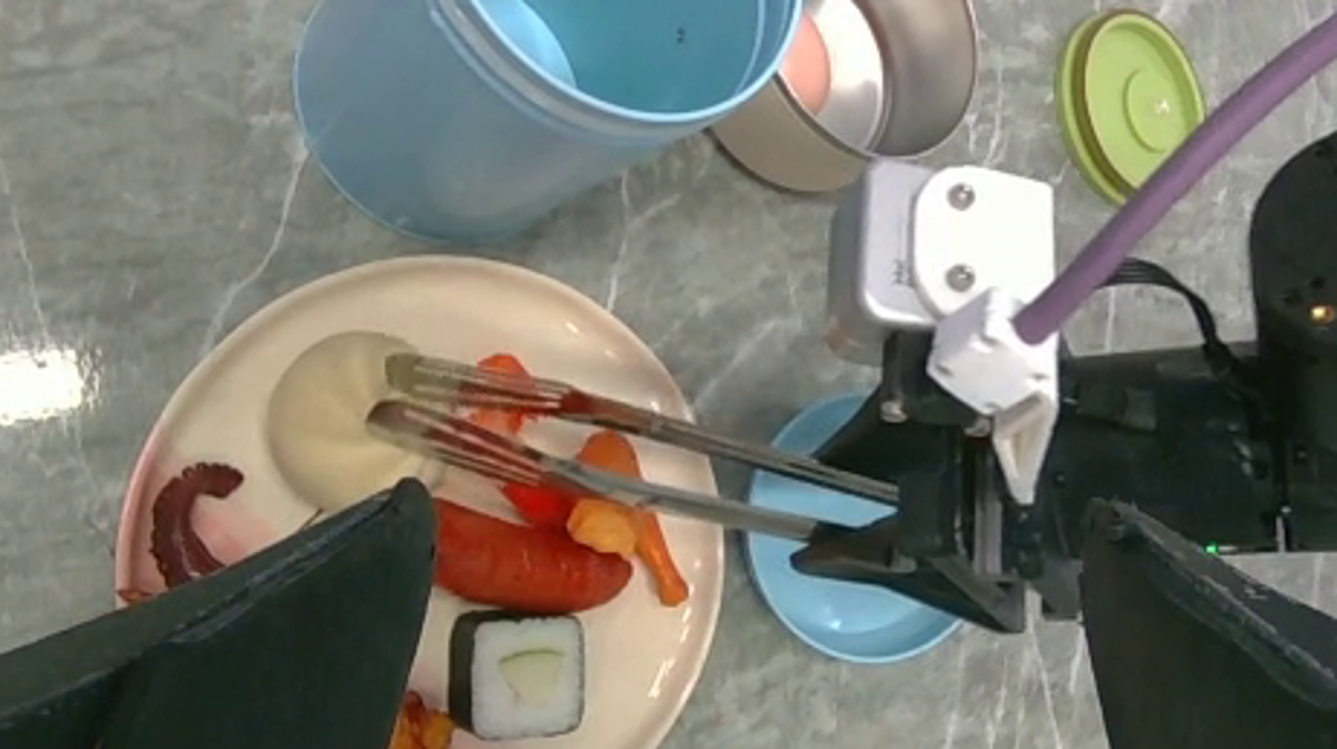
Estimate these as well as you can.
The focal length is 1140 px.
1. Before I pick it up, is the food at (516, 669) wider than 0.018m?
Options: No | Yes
Yes
